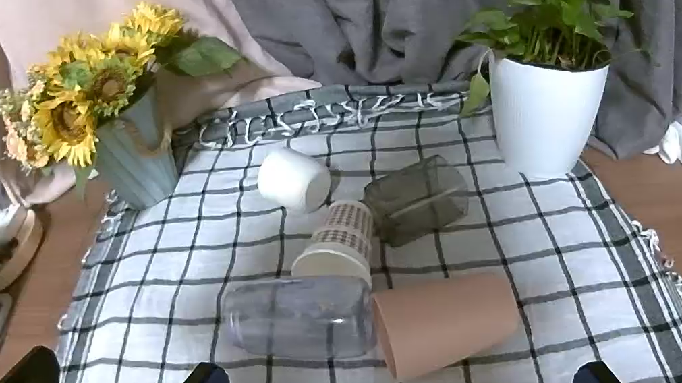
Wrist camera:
### Real-world size check: the white cup @ <294, 180> or the white plant pot @ <546, 110>, which is smaller?
white cup

### in this photo, which way does the brown paper cup @ <429, 326> have to slide to end up at the white cup @ <294, 180>: right or left?
left

### Find the white cup @ <294, 180> in the image. Is the white plant pot @ <546, 110> to the right or left of it?
right

### The white cup @ <294, 180> is fixed. To meet it, should the brown paper cup @ <429, 326> go farther from the camera or closer to the camera? Reply with one of those two words.
farther

### Is the brown paper cup @ <429, 326> located up or down from the white plant pot @ <546, 110>, as seen in the picture?
down

### vertically in the picture, does the brown paper cup @ <429, 326> go down or up to reach the patterned paper cup @ <339, 249>?
up

### Relative to the white plant pot @ <546, 110>, tell me if the patterned paper cup @ <339, 249> is right or left in the image.
left

### vertically in the picture, does the white cup @ <294, 180> go down or up to reach the brown paper cup @ <429, 326>?
down

